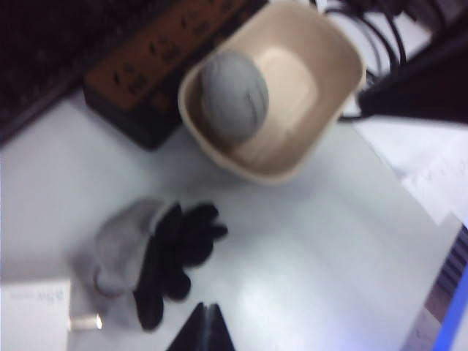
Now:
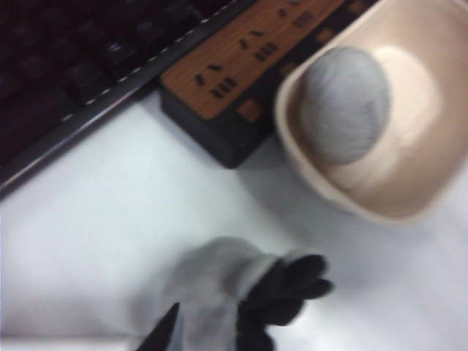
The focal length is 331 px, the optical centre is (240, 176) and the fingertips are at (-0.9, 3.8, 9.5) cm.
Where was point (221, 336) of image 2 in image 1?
[137, 259]
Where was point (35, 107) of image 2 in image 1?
out of view
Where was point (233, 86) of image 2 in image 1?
[145, 84]
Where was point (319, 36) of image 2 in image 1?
[215, 41]
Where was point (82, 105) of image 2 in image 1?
[17, 103]
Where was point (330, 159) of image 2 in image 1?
[227, 138]
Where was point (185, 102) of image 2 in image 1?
[105, 97]
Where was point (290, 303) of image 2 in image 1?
[198, 245]
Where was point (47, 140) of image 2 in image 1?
out of view
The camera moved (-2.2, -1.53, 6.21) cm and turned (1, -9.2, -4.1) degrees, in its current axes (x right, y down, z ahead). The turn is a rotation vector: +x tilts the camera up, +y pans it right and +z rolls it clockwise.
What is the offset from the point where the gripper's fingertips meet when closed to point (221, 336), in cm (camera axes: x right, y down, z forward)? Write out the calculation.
Same point in image 1: (137, 259)
Lens distortion: small
With the camera's turn undone = (137, 259) rotated by (-1, 9.2, 4.1) degrees = (187, 256)
Shift in y = 256 − 336 = -80 px
Pixels from centre = 256 − 176 = 80 px
Depth = (focal length × move down − pixels from centre × move ahead) / shift = (331 × (-1.53) − 80 × 6.21) / (-80) = (-506.43 − 496.8) / (-80) = -1003.23 / (-80) = 12.5 cm
Right of the camera = (x − centre x) × depth / focal length = (221 − 240) × 12.5 / 331 = -0.7 cm
Down from the camera = (y − centre y) × depth / focal length = (336 − 176) × 12.5 / 331 = 6.0 cm
From the fingertips = (right, down, depth) − fingertips = (-0.7, 6.0, 12.5) − (-0.9, 3.8, 9.5) = (0.2, 2.2, 3.0) cm
Is that point where the fingertips would close? no
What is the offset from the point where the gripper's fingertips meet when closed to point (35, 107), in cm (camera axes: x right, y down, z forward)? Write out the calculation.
Same point in image 1: out of view, so can't triangulate
Depth ≈ 17.3 cm
Right of the camera = (x − centre x) × depth / focal length = (35 − 240) × 17.3 / 331 = -10.7 cm
Down from the camera = (y − centre y) × depth / focal length = (107 − 176) × 17.3 / 331 = -3.6 cm
From the fingertips = (right, down, depth) − fingertips = (-10.7, -3.6, 17.3) − (-0.9, 3.8, 9.5) = (-9.8, -7.4, 7.8) cm
Is that point where the fingertips would close? no
